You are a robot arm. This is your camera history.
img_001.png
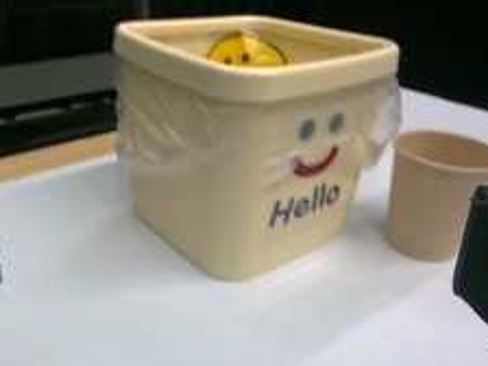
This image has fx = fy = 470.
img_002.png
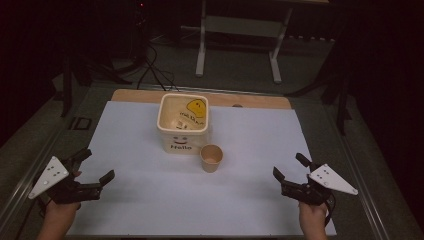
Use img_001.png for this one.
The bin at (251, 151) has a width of 8 inches.
